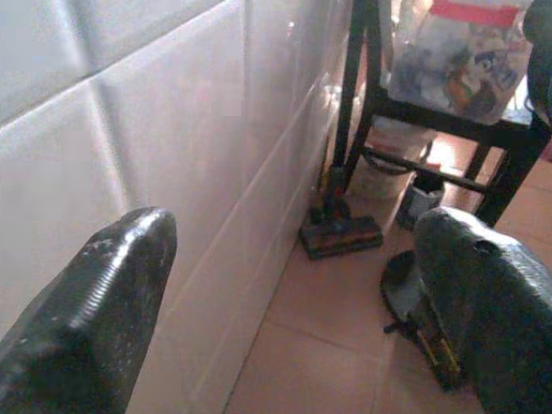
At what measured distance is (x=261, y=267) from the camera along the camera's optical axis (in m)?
0.69

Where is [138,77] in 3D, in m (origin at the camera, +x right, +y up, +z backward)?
(-0.074, 0.070, -0.207)

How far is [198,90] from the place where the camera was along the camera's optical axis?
0.27 m

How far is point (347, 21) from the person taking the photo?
0.77 meters

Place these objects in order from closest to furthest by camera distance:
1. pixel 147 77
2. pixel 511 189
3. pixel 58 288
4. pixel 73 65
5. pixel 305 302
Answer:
pixel 58 288, pixel 73 65, pixel 147 77, pixel 511 189, pixel 305 302

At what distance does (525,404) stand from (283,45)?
42.5cm

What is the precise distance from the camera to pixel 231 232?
443 millimetres

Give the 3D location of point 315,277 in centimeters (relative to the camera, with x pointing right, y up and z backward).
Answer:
(9.6, -17.1, -93.4)

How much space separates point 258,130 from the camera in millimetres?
430

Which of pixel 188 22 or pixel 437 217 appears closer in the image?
pixel 437 217

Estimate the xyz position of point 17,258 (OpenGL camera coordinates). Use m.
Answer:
(-0.112, -0.023, -0.166)

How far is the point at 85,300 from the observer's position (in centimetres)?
6.1

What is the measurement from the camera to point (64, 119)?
0.551 ft

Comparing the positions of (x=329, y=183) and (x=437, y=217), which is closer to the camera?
(x=437, y=217)

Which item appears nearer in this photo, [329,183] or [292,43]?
[292,43]

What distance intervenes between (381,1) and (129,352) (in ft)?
2.65

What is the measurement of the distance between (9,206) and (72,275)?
0.380 feet

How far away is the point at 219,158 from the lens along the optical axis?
1.145 feet

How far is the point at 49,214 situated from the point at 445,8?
70.3 cm

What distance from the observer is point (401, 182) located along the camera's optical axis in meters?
1.06

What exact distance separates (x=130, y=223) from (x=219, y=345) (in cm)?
50.4

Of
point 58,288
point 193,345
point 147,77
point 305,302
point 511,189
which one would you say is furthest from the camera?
point 305,302

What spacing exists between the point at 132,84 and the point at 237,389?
2.262 feet
